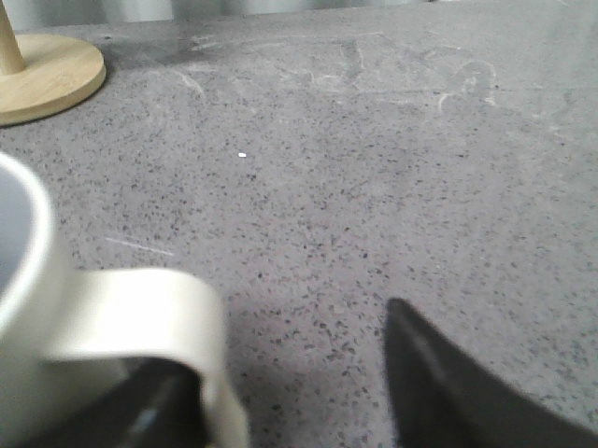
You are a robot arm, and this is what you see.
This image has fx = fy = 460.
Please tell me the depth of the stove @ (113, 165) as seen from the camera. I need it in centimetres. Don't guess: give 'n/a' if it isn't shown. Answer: n/a
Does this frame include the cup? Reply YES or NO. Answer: YES
